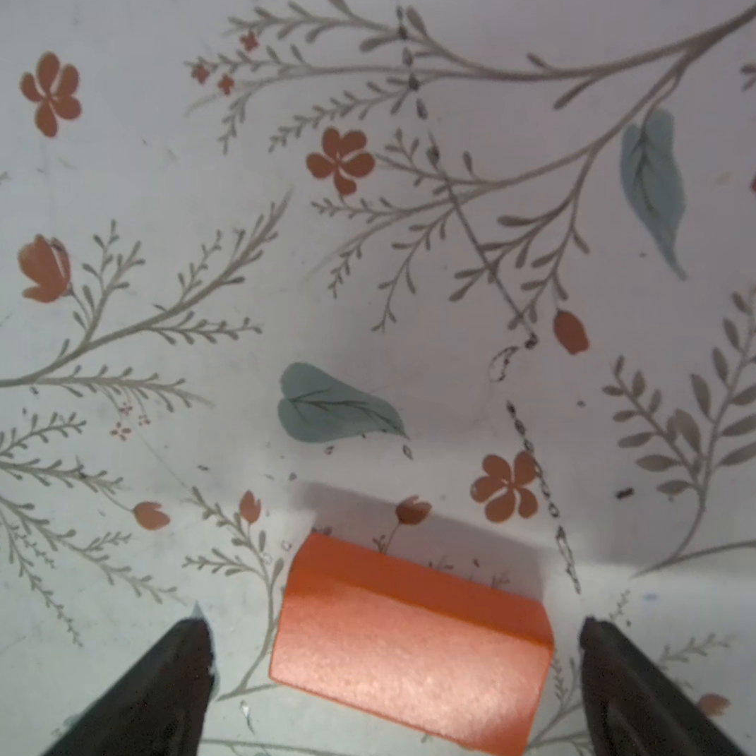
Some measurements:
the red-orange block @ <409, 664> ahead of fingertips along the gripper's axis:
0.006m
